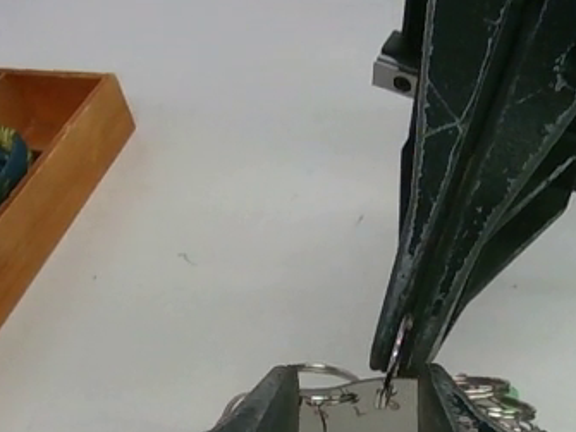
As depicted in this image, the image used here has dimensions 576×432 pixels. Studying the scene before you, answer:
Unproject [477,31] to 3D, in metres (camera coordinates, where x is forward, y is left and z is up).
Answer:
(0.136, -0.038, 0.037)

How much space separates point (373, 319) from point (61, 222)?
0.22m

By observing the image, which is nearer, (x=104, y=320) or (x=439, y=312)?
(x=439, y=312)

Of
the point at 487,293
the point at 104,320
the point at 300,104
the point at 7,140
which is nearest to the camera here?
the point at 487,293

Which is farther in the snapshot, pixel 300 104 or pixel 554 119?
pixel 300 104

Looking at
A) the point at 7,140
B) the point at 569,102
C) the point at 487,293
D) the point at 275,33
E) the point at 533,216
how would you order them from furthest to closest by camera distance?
the point at 275,33
the point at 7,140
the point at 487,293
the point at 533,216
the point at 569,102

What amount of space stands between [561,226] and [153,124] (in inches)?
12.44

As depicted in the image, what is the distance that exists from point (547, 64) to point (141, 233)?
356 mm

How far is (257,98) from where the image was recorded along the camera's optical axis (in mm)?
548

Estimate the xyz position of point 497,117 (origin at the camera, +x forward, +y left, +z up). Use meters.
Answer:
(0.139, -0.044, 0.021)

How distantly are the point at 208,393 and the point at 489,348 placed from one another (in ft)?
0.49

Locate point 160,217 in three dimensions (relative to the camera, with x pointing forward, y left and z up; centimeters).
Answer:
(46.3, 8.4, -0.2)

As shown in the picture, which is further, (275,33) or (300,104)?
(275,33)

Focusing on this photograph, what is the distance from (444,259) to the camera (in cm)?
14.7

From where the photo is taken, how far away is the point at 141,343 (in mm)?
386

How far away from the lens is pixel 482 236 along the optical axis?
0.475 feet

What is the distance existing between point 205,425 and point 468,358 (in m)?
0.14

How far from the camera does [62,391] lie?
0.37 m

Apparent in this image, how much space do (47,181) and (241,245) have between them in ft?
0.42

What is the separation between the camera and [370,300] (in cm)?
38.0

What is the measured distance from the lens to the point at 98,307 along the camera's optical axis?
412 mm

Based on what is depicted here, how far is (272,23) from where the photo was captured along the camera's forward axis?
63.6 centimetres

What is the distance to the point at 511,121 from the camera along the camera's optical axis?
0.14m
